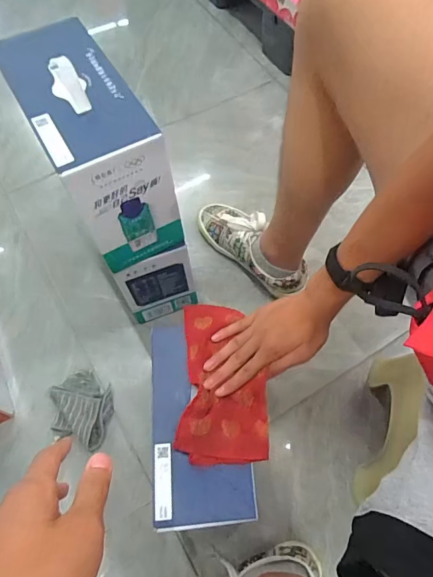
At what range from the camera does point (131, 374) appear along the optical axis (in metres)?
0.77

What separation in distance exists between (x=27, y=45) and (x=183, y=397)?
1.673 feet

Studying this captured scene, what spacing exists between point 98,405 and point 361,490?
468 mm

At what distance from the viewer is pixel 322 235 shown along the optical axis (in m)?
0.89

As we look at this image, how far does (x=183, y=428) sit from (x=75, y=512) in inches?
10.77

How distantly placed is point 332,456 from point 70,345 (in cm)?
53.4

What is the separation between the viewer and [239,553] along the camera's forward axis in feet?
2.06

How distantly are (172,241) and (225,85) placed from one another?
0.72 meters

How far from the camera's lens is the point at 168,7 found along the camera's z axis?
121.8 centimetres

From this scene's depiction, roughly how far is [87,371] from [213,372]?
314mm

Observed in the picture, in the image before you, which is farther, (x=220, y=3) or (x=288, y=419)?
(x=220, y=3)

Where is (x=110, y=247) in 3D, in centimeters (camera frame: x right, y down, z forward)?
(-15.0, -5.6, 59.4)

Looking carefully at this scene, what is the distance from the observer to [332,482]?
665 mm

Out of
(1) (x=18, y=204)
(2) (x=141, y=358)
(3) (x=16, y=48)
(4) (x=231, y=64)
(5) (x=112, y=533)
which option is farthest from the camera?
(4) (x=231, y=64)

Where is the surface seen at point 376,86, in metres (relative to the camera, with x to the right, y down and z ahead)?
(0.166, -0.206, 0.420)

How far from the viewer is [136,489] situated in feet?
2.23

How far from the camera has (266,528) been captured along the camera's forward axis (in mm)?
634

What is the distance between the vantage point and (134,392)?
755mm

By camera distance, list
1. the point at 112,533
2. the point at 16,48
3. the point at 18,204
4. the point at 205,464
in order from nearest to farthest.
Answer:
the point at 205,464, the point at 16,48, the point at 112,533, the point at 18,204

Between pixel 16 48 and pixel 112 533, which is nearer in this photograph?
pixel 16 48

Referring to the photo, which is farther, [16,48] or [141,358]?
[141,358]

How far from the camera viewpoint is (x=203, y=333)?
1.903 ft

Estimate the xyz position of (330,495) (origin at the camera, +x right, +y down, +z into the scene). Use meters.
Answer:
(0.194, 0.353, 0.652)
